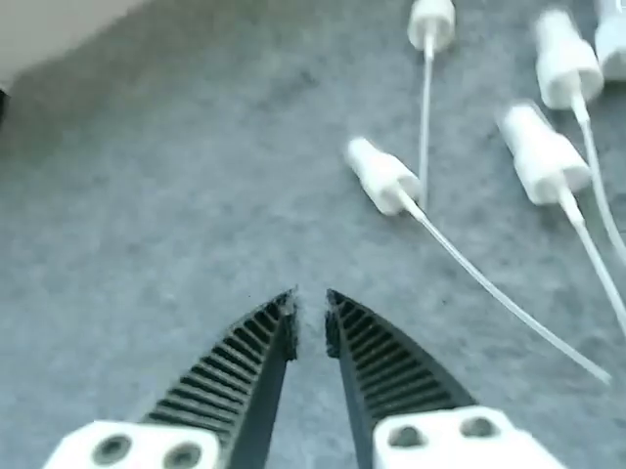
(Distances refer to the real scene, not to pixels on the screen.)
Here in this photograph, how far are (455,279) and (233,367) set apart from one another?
121 mm

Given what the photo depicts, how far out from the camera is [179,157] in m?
0.31

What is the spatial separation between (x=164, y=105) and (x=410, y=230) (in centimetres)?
23.1

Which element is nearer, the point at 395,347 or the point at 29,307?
the point at 395,347

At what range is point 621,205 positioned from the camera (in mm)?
170

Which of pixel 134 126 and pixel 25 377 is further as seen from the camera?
pixel 134 126

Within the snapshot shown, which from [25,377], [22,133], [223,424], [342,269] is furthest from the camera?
[22,133]

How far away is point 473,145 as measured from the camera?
208 millimetres

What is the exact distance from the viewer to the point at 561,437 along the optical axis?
15.3 centimetres

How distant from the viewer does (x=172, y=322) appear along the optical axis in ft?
0.85

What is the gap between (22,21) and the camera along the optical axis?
455 millimetres

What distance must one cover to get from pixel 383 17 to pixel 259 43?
0.09 meters

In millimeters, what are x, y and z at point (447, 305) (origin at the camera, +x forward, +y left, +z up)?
(188, -58, -30)

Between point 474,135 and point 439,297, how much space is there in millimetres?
79

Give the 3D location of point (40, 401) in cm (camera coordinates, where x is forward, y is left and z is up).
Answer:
(28.9, 17.7, -10.9)

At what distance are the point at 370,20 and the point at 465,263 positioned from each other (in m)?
0.17

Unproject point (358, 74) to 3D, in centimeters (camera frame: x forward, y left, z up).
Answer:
(25.7, -2.7, 9.3)

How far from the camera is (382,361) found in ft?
0.32

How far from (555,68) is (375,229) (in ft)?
0.33

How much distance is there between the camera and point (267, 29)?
31.4 centimetres

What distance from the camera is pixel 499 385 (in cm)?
16.8

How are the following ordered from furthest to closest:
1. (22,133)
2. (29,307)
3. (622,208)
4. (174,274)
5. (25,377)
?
(22,133) → (29,307) → (25,377) → (174,274) → (622,208)
